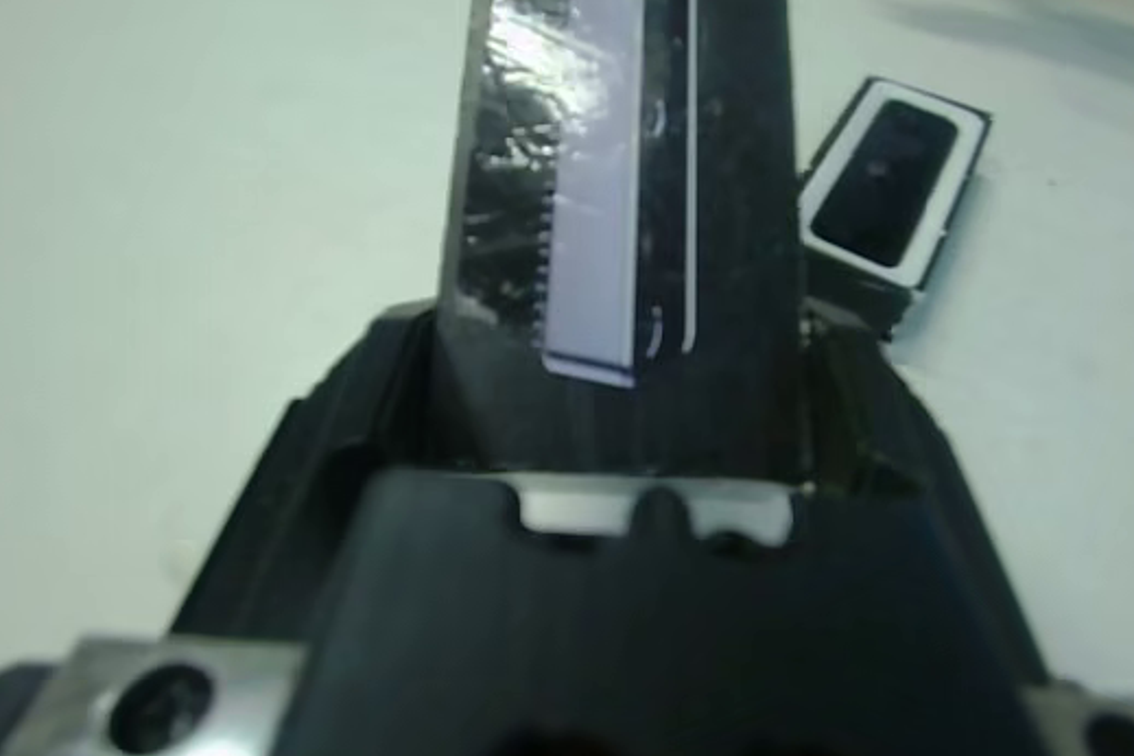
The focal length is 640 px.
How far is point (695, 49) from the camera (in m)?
0.114
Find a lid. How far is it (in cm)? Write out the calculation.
Location: (621, 169)
Opposite edges: (453, 162), (796, 175)
Apparent size = sqrt((796 - 453)^2 + (175 - 162)^2) = 343 px
Physical size: about 5.8 cm
Depth = focal length * physical size / apparent size = 640 * 5.8 / 343 = 10.8 cm
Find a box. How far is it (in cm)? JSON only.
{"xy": [892, 189], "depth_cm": 23.2}
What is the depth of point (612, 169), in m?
0.106
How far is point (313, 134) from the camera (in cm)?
26.2
